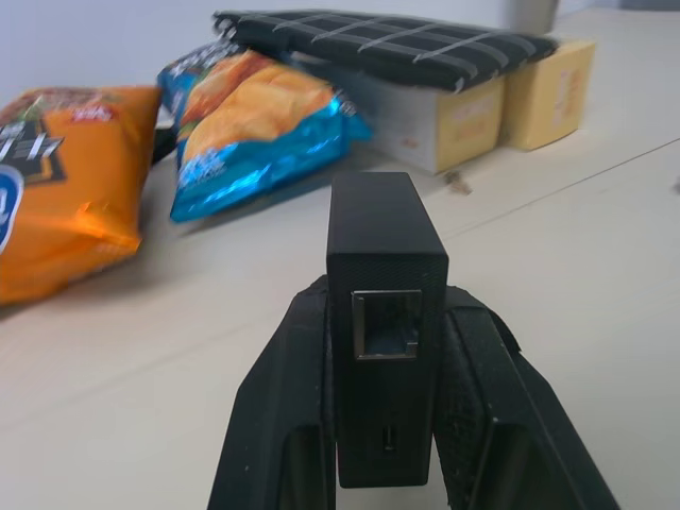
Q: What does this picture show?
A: A black gripper holds a small black box-shaped object above a pale surface, with snack bags and boxes in the background.
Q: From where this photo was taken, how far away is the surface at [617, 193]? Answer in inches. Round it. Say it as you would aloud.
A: Nine inches
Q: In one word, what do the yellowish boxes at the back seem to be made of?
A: Cardboard
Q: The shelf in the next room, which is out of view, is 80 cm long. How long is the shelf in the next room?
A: 80 cm
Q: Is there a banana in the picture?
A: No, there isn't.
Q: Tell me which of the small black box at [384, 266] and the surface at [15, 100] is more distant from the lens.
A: The surface at [15, 100]
